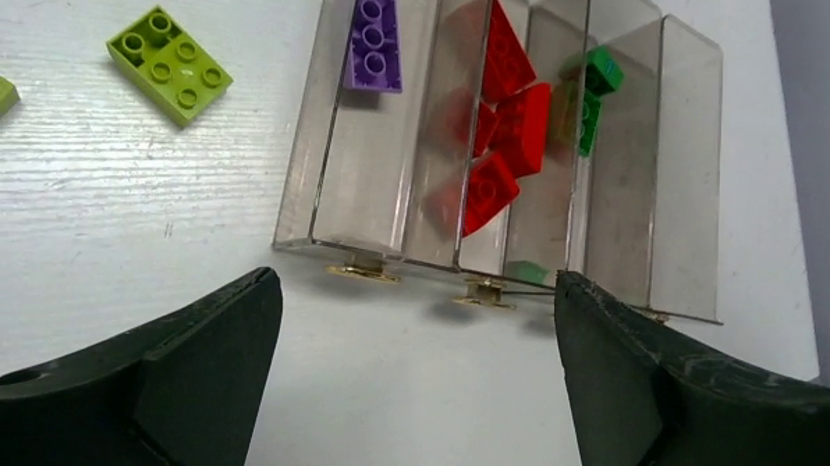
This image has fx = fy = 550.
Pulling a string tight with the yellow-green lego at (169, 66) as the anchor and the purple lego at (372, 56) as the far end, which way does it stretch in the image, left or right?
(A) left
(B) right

(B)

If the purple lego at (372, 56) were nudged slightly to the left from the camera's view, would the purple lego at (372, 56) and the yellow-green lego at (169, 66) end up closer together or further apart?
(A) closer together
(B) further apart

(A)

